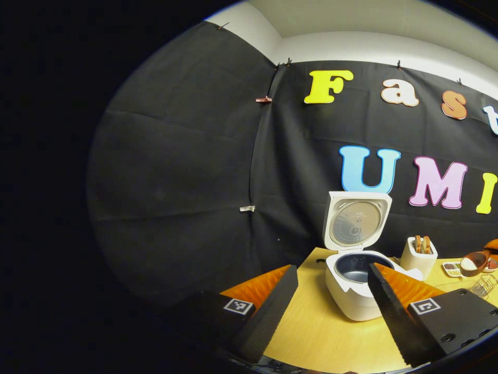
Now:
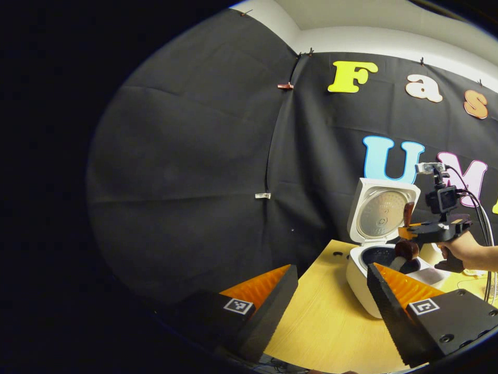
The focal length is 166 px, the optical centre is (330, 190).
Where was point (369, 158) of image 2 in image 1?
[345, 168]
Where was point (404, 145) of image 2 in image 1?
[380, 152]
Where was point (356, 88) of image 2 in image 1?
[332, 98]
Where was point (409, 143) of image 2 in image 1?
[385, 150]
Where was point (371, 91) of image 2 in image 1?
[346, 100]
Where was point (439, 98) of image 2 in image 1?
[416, 102]
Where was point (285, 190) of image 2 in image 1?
[268, 202]
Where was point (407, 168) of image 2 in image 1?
[384, 175]
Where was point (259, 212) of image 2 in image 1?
[245, 224]
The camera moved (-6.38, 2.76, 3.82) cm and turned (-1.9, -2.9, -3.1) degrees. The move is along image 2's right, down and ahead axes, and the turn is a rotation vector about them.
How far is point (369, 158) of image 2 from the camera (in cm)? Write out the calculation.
In image 1: (345, 168)
Lens distortion: too large to triangulate
Estimated depth ≈ 81.2 cm
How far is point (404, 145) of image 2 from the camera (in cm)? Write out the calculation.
In image 1: (380, 152)
Lens distortion: too large to triangulate
Estimated depth ≈ 76.8 cm
